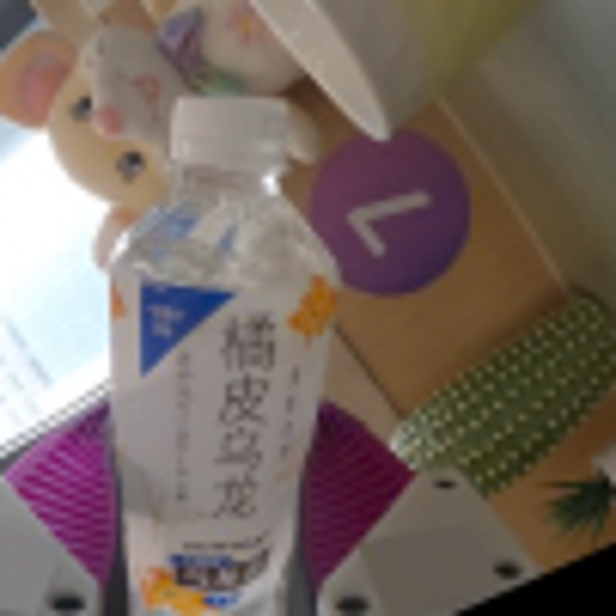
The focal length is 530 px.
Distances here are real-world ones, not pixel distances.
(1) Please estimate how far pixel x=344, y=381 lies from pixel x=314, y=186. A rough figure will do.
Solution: 6 inches or so.
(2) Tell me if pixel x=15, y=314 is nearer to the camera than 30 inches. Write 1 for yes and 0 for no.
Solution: 0
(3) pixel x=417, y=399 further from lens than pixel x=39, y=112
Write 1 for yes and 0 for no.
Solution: 1
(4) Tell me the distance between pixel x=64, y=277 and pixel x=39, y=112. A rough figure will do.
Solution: Best guess: 33 inches.
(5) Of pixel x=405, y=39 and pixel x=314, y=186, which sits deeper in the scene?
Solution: Probably pixel x=314, y=186.
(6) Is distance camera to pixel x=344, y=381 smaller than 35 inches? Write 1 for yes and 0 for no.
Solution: 1
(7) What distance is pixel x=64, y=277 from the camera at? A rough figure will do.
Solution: It's 42 inches away.
